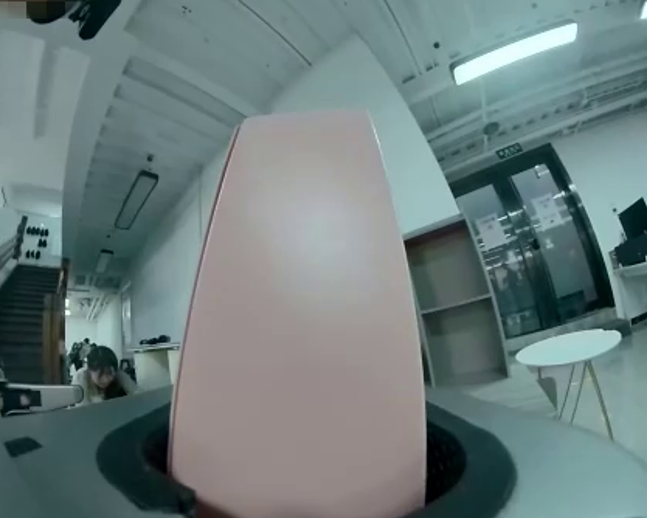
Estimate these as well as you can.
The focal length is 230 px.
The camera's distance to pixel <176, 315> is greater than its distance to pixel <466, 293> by 4.3 feet.
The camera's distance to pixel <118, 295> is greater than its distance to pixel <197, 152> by 5.6 feet.
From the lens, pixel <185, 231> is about 7.4 feet away.
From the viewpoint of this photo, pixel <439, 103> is 6.5 feet away.
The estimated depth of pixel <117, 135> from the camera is 4.9 feet.
